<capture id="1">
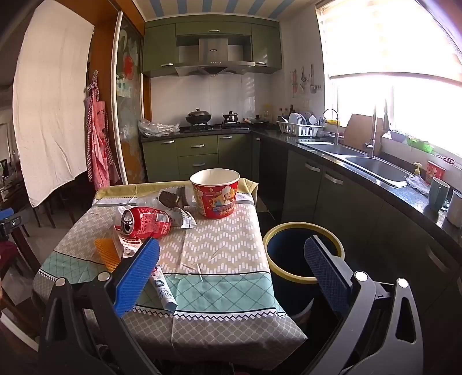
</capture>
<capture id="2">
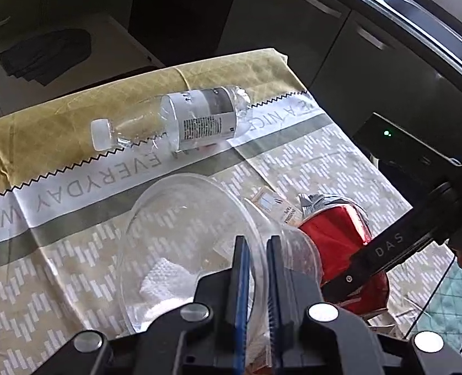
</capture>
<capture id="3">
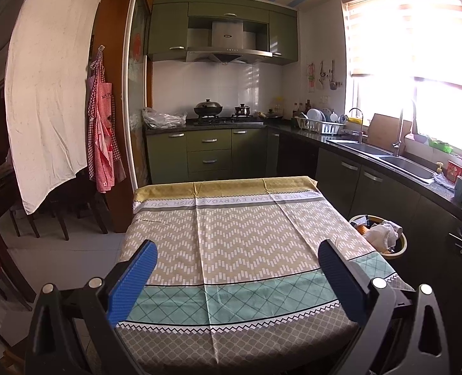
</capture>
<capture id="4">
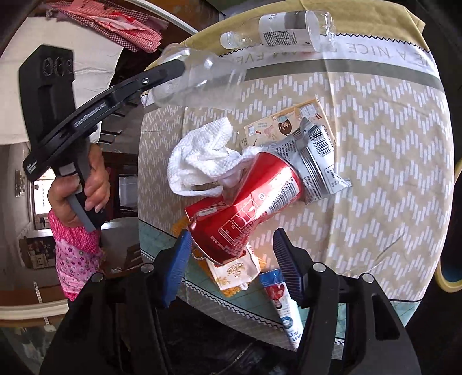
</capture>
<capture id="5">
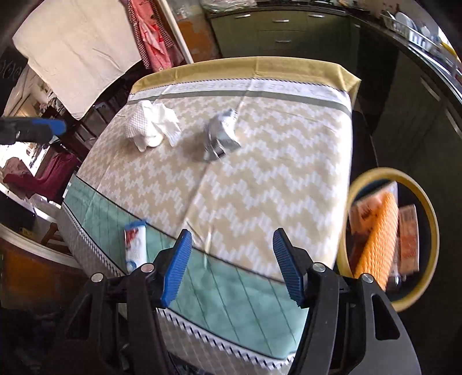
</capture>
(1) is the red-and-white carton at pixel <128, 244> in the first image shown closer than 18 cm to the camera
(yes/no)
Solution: No.
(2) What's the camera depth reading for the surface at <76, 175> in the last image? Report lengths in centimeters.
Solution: 35.8
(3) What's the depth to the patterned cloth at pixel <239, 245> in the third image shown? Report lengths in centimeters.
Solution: 42.1
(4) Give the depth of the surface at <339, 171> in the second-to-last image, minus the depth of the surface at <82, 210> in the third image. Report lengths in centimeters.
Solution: -161.6
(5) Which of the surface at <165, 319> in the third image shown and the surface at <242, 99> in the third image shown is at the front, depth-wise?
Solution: surface at <165, 319> in the third image shown
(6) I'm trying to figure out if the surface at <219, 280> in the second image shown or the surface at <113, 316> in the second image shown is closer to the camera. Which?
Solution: surface at <219, 280> in the second image shown
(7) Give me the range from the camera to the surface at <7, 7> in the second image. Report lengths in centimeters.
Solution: 119.0
